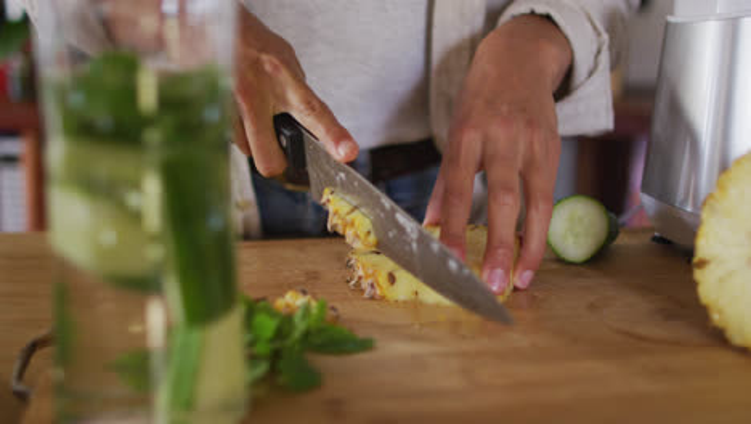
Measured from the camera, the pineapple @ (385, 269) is 699 mm away.
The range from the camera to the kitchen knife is 697 mm.
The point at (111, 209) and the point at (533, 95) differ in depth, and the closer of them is the point at (111, 209).
